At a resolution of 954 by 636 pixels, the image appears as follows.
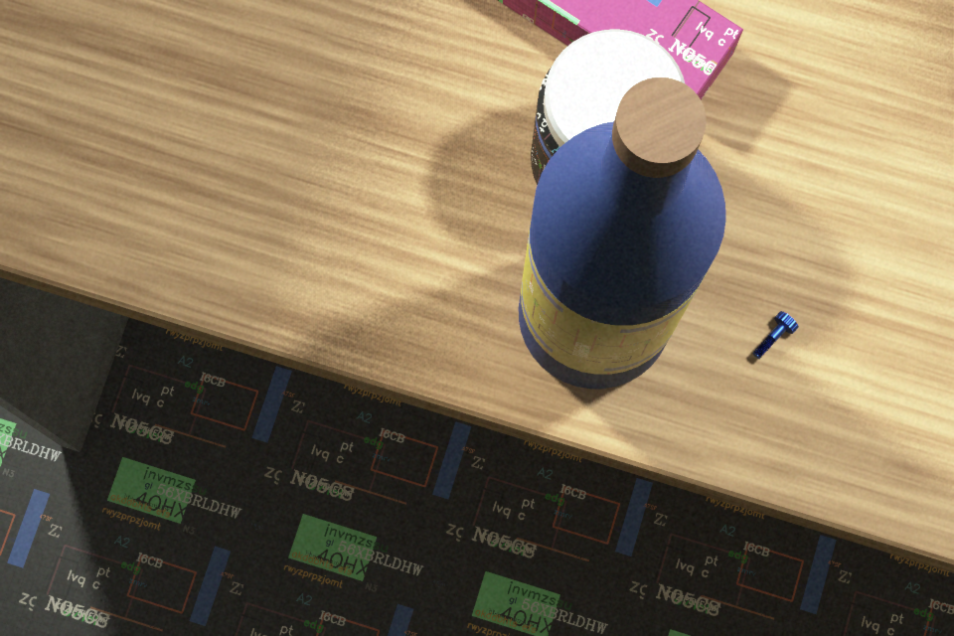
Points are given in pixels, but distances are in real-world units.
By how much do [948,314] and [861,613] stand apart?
921mm

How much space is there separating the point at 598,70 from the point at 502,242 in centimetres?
12.2

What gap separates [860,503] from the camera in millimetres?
882

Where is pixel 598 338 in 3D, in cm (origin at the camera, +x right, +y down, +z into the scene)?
(5.2, 0.9, 77.5)

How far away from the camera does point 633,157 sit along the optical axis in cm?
60.7

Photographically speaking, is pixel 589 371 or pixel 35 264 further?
pixel 35 264

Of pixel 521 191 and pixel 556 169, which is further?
pixel 521 191

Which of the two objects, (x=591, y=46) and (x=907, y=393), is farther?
(x=907, y=393)

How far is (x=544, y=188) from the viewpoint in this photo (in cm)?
71.3

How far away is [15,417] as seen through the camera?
1798 mm

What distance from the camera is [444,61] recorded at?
927 mm

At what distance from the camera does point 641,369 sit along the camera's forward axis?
872mm

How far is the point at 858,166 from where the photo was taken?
0.918 m

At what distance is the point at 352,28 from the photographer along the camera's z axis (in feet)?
3.053

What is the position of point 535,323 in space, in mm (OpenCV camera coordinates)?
(26, 2, 830)

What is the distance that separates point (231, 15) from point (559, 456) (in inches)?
36.79

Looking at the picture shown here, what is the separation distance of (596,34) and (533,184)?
4.41 inches
